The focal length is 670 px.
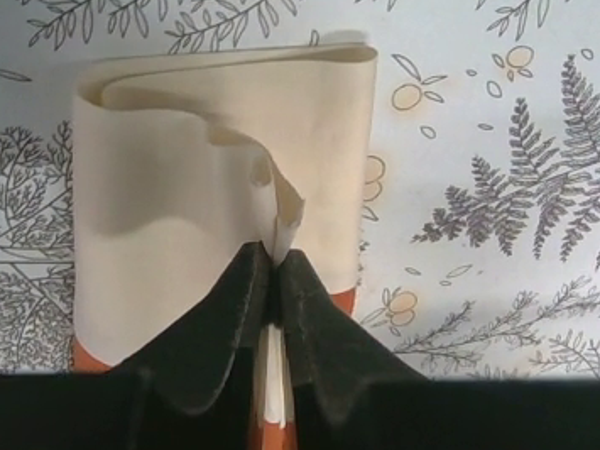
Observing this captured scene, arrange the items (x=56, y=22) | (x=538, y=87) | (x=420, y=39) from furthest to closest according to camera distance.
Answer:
(x=538, y=87), (x=420, y=39), (x=56, y=22)

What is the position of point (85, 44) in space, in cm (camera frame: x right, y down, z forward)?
(-4.8, -4.0, 14.5)

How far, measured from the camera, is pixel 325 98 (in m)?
0.17

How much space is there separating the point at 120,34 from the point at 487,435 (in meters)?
0.13

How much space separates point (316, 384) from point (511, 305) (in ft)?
0.62

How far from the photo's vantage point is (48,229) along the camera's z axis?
0.563ft

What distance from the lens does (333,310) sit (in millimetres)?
104

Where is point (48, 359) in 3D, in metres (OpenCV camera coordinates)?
(-0.076, 0.040, 0.199)

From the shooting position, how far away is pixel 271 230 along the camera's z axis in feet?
0.51

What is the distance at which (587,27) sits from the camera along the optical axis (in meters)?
0.18

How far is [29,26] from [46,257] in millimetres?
65

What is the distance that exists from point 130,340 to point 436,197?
9.9 cm

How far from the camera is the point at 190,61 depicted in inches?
6.07

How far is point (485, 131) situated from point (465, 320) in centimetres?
8.1

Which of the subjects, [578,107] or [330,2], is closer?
[330,2]

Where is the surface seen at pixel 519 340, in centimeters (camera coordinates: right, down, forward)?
(8.5, 4.5, 26.4)

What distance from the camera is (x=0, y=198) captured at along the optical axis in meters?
0.16

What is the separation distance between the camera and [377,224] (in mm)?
204

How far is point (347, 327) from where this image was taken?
9.7 centimetres

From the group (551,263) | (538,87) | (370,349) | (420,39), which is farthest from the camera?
(551,263)

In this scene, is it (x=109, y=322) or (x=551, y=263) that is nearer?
(x=109, y=322)

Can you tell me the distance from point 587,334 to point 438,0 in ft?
0.56
